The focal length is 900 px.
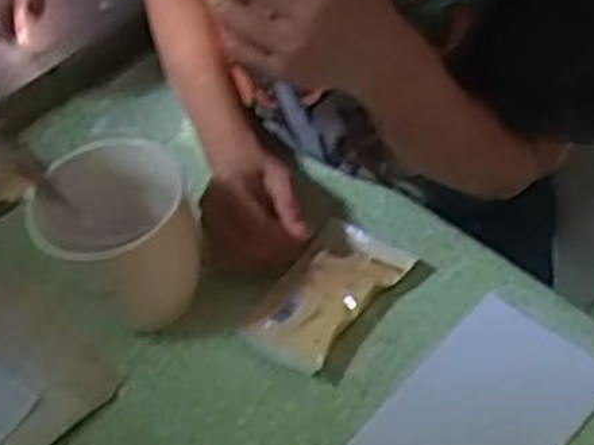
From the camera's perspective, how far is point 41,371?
631 mm

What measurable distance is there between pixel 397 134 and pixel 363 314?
140mm

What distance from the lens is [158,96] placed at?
0.82 meters

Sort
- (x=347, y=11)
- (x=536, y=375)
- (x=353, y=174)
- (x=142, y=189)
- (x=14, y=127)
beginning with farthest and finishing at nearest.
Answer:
(x=14, y=127)
(x=353, y=174)
(x=142, y=189)
(x=536, y=375)
(x=347, y=11)

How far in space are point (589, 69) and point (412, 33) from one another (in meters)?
0.13

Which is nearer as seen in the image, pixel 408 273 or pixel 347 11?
pixel 347 11

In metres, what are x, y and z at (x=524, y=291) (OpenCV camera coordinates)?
(0.162, 0.050, 0.636)

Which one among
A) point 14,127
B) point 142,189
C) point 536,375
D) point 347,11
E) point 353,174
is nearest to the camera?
point 347,11

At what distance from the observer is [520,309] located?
2.057ft

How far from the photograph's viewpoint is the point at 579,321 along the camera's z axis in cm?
61.6

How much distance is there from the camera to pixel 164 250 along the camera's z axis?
60.3cm

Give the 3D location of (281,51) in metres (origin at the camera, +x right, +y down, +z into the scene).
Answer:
(-0.007, -0.089, 0.486)

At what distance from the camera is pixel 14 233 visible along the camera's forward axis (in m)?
0.72

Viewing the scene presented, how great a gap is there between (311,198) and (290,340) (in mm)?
124

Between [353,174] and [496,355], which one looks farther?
[353,174]

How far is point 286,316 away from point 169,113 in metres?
0.25

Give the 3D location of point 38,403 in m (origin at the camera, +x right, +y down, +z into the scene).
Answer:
(-0.175, 0.124, 0.614)

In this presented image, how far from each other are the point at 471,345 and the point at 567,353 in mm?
64

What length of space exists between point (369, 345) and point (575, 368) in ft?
0.46

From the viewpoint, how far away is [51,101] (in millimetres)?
809

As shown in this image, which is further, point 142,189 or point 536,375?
point 142,189

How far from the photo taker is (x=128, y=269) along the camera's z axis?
60.1 centimetres

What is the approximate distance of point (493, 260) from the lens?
25.84 inches
